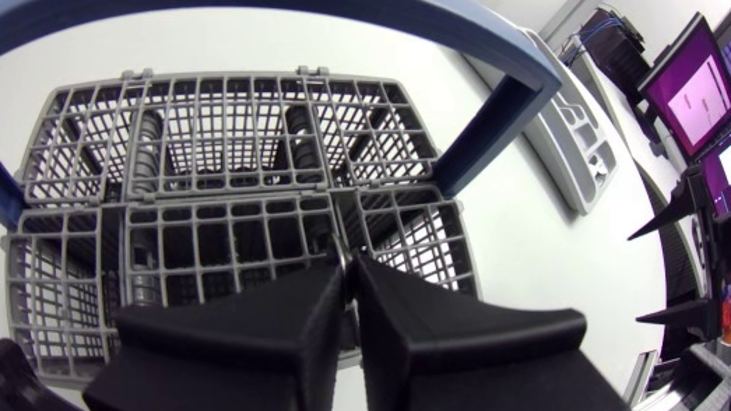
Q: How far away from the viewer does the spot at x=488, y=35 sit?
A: 7 cm.
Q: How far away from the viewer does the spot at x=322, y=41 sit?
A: 36 cm.
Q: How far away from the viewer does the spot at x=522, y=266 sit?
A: 33 cm.
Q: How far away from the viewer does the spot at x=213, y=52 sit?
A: 29 cm.
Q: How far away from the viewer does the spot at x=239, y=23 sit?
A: 33 cm.
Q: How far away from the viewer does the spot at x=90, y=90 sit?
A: 11 cm.
